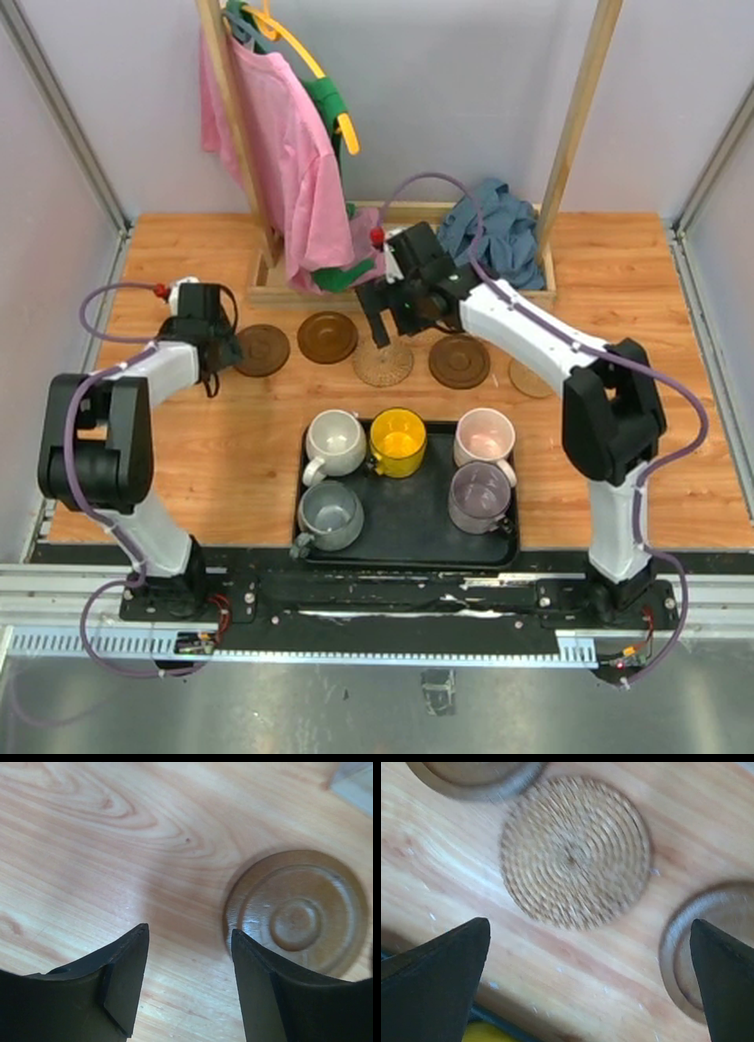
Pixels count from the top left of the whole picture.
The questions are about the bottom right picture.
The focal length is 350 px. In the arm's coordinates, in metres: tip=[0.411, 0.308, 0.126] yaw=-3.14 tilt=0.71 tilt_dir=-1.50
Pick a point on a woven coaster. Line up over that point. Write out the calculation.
Woven coaster: pixel (574, 851)
Going straight down, the gripper lands at: (602, 887)
Error right in the picture ≈ -0.019 m
Error up in the picture ≈ 0.025 m
Picture right, in the arm's axes = (cos(yaw), sin(yaw)) = (cos(-3.14), sin(-3.14)) = (-1.000, -0.002)
Picture up, in the arm's axes = (-sin(yaw), cos(yaw)) = (0.002, -1.000)
Move = error right * picture right + error up * picture up = -0.019 * (-1.000, -0.002) + 0.025 * (0.002, -1.000) = (0.019, -0.025) m
New position = tip + move = (0.411, 0.308) + (0.019, -0.025) = (0.430, 0.283) m
Distance to move = sqrt(0.019^2 + (-0.025)^2) = 0.031 m
Lined up already (within 0.02 m)? 0.031 >= 0.02, so no
